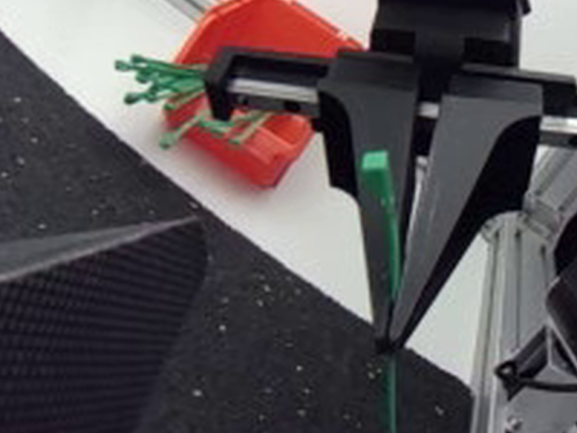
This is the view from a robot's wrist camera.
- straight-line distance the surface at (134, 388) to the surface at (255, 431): 32 cm
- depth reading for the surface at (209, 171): 62 cm
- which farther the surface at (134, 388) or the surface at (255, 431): the surface at (255, 431)
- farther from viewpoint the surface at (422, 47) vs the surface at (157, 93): the surface at (157, 93)
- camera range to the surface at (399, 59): 21 cm
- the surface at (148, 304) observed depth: 10 cm
